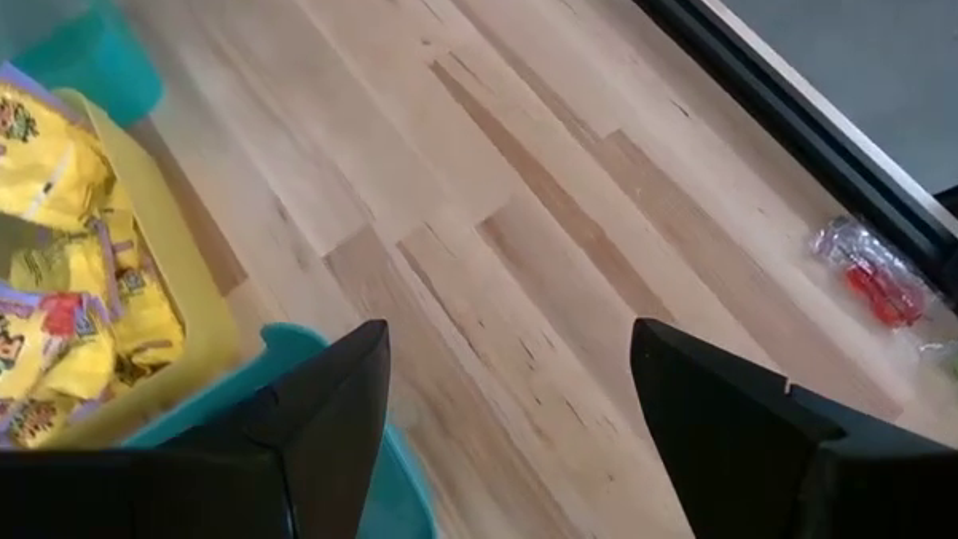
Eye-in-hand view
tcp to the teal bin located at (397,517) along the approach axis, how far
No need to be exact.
0.12 m

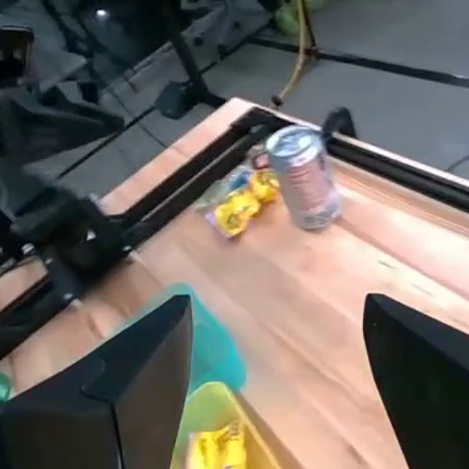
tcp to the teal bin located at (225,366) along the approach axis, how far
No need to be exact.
0.25 m

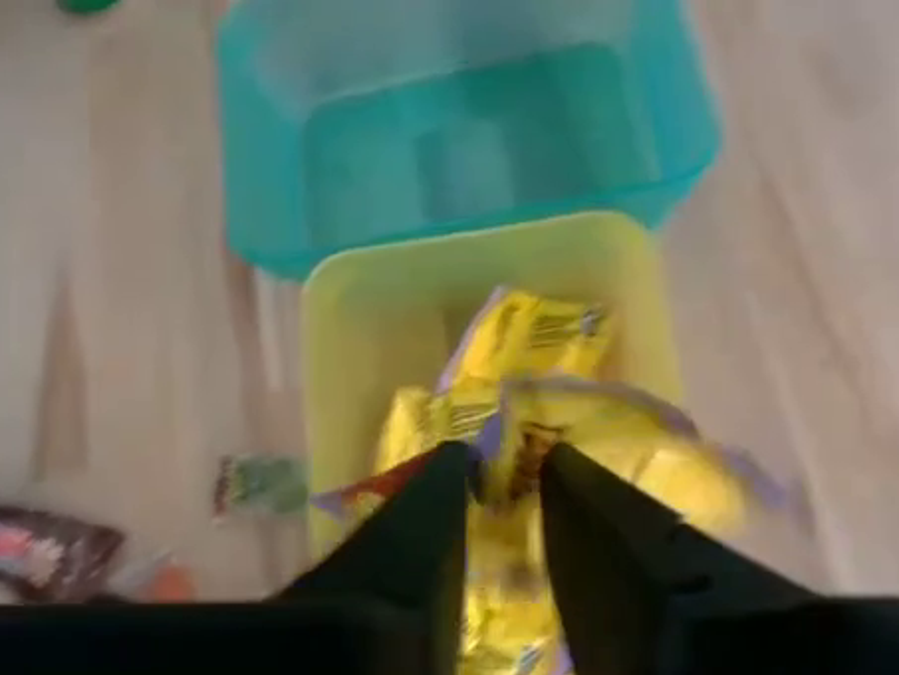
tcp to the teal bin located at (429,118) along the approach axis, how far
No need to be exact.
0.25 m

